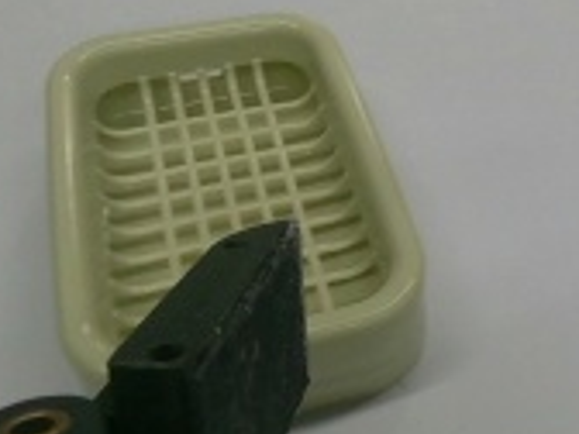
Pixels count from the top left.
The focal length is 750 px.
whats closer to the camera the spot at pixel (267, 318) or the spot at pixel (191, 160)
the spot at pixel (267, 318)
Estimate how far from the lens the spot at pixel (177, 60) is. A rough figure will do.
approx. 10 inches
Distance, the spot at pixel (267, 318) to the spot at pixel (177, 60)? A rough figure will do.
approx. 7 inches
I want to know how far the spot at pixel (280, 67) is from the camera. A rough figure will do.
approx. 10 inches
Checking: how far is the spot at pixel (573, 432) from the spot at pixel (191, 160)? A rough figure will do.
approx. 5 inches
Is the spot at pixel (387, 29) more remote from the camera than the spot at pixel (573, 432)? (yes/no)
yes
Determine whether the spot at pixel (515, 8) is located at a distance greater than 30 inches from the camera. (yes/no)
no
